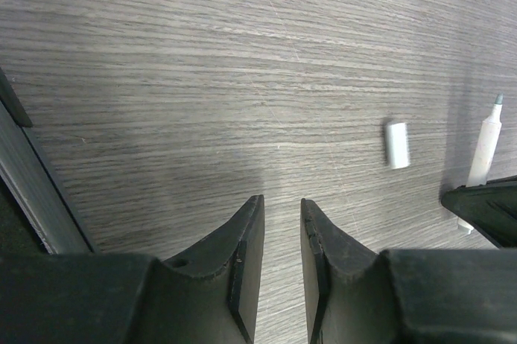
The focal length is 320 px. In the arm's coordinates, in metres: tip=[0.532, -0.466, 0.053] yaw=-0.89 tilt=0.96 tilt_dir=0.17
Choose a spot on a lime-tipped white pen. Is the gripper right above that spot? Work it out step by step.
Lime-tipped white pen: at (491, 126)
Going straight down, the gripper lands at: (256, 198)
Gap right in the image ≈ 0.165 m
Gap up in the image ≈ 0.041 m
Image right, in the arm's axes = (cos(yaw), sin(yaw)) = (cos(-0.89), sin(-0.89)) = (0.629, -0.777)
Image up, in the arm's axes = (-sin(yaw), cos(yaw)) = (0.777, 0.629)
Move = gap right × image right + gap up × image up = 0.165 × (0.629, -0.777) + 0.041 × (0.777, 0.629) = (0.136, -0.102) m
Target = tip + move = (0.532, -0.466) + (0.136, -0.102) = (0.668, -0.568) m
Length of the move = √(0.136² + (-0.102)²) = 0.170 m
Lined up (within 0.02 m)? 0.170 ≥ 0.02, so no
